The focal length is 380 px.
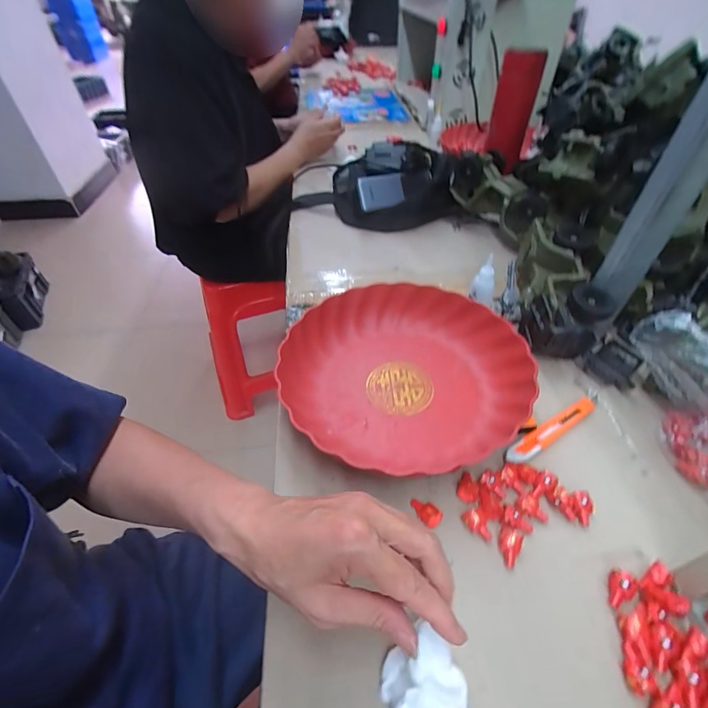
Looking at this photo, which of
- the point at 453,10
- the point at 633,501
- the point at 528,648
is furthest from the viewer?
the point at 453,10

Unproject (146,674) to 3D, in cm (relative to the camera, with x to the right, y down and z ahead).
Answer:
(-17.3, 26.6, 31.5)

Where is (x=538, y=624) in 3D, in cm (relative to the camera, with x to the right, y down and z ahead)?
(13.0, 19.1, 26.7)

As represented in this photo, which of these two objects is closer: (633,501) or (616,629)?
(616,629)

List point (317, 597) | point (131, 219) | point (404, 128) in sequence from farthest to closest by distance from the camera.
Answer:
point (131, 219) > point (404, 128) > point (317, 597)

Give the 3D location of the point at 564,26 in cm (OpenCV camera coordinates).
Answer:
(48.8, -76.2, 88.0)

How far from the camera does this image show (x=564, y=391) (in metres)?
0.407

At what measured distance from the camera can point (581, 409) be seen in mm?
382

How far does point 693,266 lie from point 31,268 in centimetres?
208.1

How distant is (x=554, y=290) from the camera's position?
0.407 meters

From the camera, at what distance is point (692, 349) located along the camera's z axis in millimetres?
335

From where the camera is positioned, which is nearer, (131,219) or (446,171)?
(446,171)

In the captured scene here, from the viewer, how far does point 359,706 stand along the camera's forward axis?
0.768 ft

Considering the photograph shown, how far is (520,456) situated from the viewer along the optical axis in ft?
1.131

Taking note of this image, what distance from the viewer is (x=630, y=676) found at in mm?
238

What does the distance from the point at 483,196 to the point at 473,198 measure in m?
0.015

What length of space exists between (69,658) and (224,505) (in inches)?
4.79

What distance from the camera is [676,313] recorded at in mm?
359

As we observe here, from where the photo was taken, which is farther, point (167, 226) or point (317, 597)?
point (167, 226)

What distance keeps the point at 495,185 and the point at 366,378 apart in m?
0.374

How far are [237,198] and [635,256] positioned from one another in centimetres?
66.8

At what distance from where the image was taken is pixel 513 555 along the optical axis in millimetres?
289

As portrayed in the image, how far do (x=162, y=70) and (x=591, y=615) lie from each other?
1.005 metres
